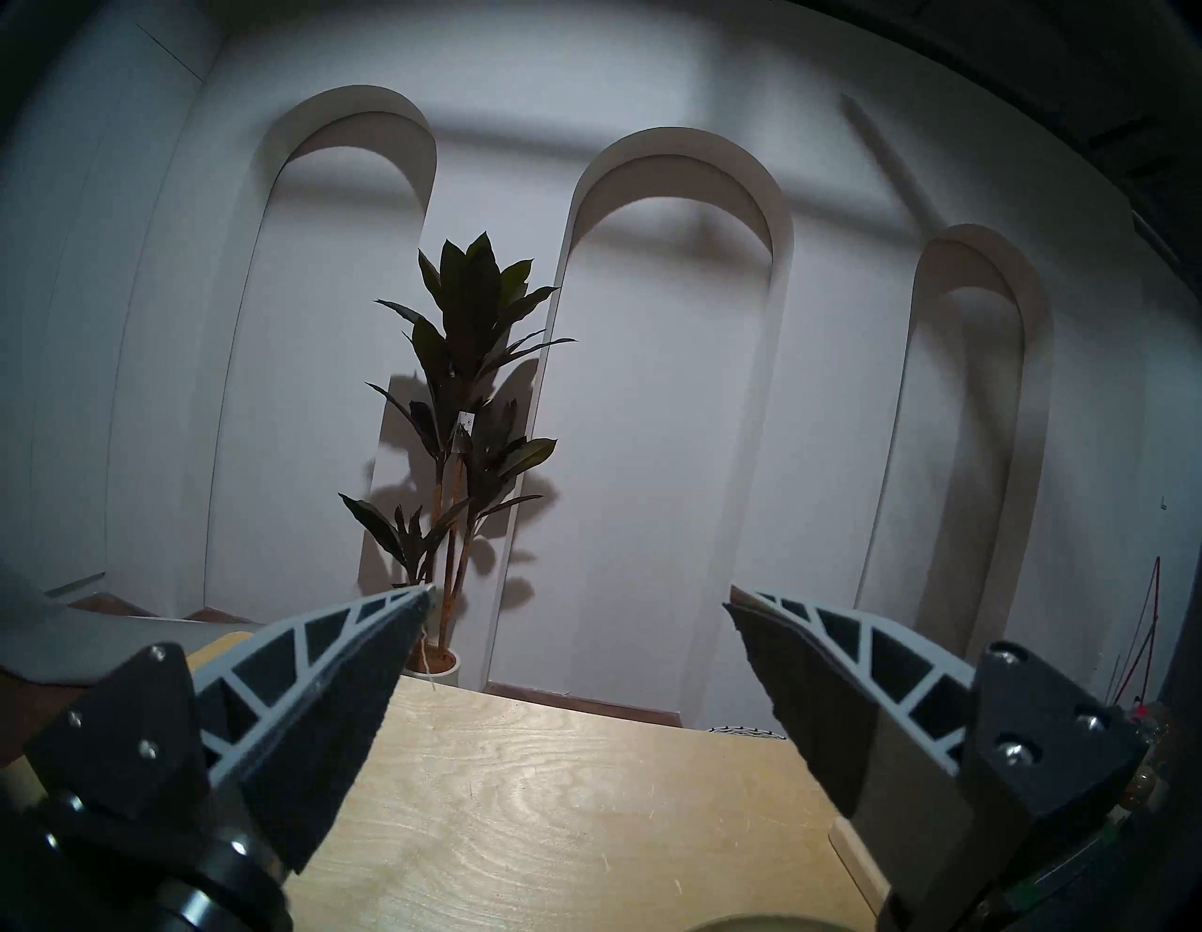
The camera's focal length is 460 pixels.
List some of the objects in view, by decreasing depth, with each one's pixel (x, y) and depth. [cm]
green potted plant: [467, 434]; 138.6 cm
wooden block: [850, 848]; 29.3 cm

